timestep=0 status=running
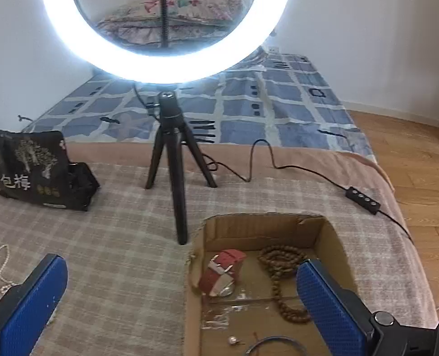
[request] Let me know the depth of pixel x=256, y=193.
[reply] 0.464 m
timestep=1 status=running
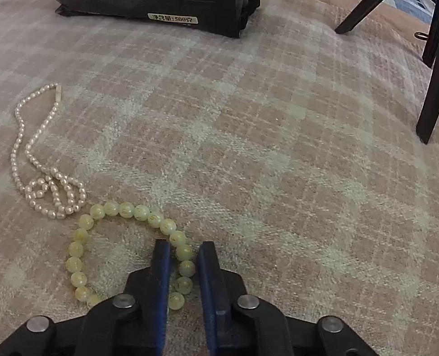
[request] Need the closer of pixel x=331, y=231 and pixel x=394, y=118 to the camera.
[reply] Pixel x=331, y=231
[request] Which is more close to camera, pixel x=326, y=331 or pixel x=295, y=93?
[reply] Pixel x=326, y=331
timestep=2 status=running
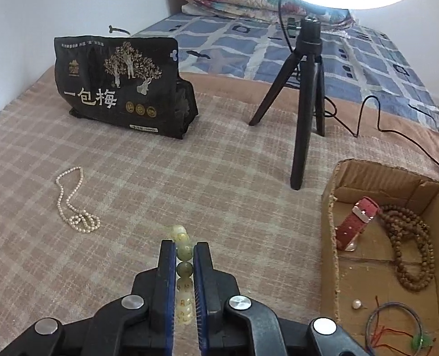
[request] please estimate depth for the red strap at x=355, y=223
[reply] 0.229 m
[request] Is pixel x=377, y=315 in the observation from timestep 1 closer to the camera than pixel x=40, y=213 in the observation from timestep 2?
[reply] Yep
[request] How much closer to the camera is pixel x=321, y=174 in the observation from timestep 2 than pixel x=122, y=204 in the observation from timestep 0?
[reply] 0.078 m
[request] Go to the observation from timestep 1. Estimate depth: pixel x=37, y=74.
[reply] 0.183 m
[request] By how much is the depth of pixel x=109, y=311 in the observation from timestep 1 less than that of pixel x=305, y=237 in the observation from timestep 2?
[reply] 0.218 m
